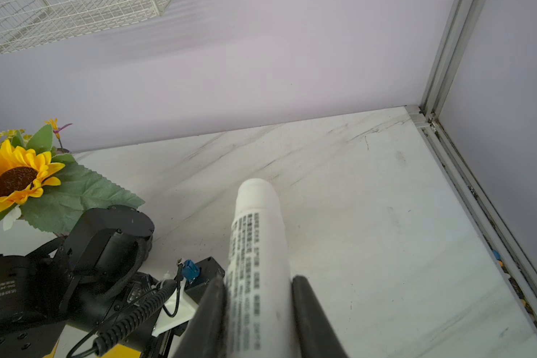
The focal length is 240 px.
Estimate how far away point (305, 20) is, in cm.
45.4
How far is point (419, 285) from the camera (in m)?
0.335
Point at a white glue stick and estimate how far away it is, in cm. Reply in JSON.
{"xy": [261, 348], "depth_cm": 6.3}
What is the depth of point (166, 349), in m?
0.254
